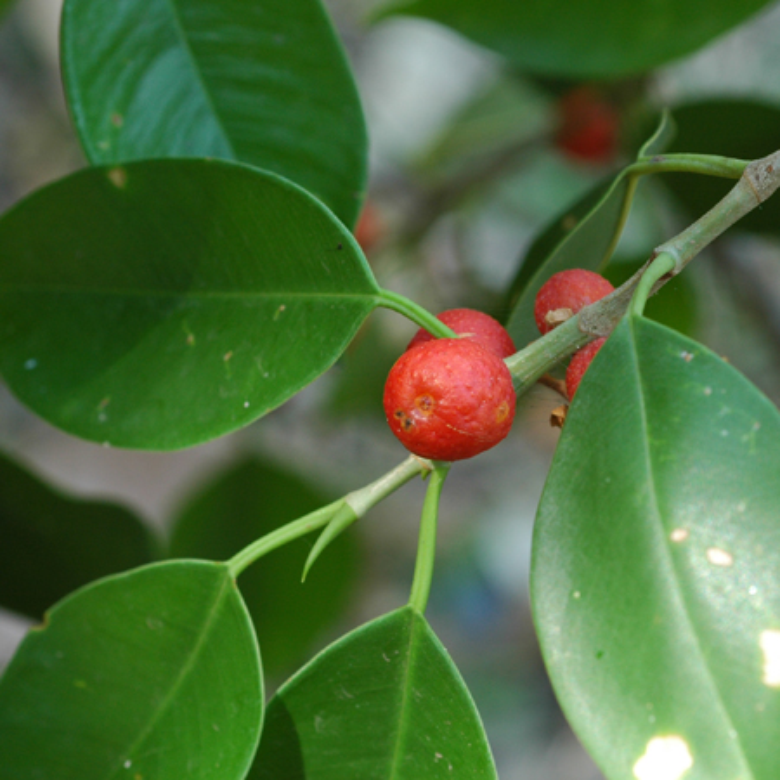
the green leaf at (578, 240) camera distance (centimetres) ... 12
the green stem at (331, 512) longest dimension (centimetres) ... 2
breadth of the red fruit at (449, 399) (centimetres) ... 1
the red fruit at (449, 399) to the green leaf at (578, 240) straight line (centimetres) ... 3
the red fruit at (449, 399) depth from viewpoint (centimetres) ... 9
